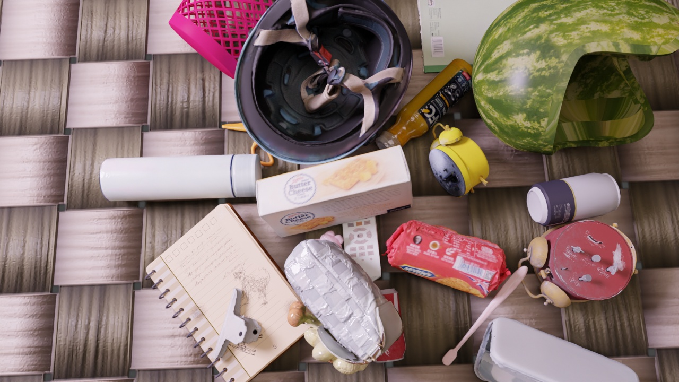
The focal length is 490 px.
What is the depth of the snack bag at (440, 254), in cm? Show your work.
Edges: (389, 237), (508, 277)
Actual size across the view ≈ 18.0 cm
Size in pixels = sqrt((508 - 389)^2 + (277 - 237)^2) = 126 px
Depth = focal length * actual size / size in pixels = 490 * 18.0 / 126 = 70.0 cm
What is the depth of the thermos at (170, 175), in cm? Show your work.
Edges: (99, 180), (261, 175)
Actual size across the view ≈ 24.5 cm
Size in pixels = sqrt((261 - 99)^2 + (180 - 175)^2) = 162 px
Depth = focal length * actual size / size in pixels = 490 * 24.5 / 162 = 74.1 cm
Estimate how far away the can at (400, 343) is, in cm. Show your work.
Edges: (393, 288), (387, 362)
Actual size across the view ≈ 10.6 cm
Size in pixels = sqrt((393 - 387)^2 + (362 - 288)^2) = 74 px
Depth = focal length * actual size / size in pixels = 490 * 10.6 / 74 = 70.2 cm
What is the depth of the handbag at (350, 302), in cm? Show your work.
Edges: (292, 250), (376, 360)
Actual size across the view ≈ 17.9 cm
Size in pixels = sqrt((376 - 292)^2 + (360 - 250)^2) = 138 px
Depth = focal length * actual size / size in pixels = 490 * 17.9 / 138 = 63.6 cm
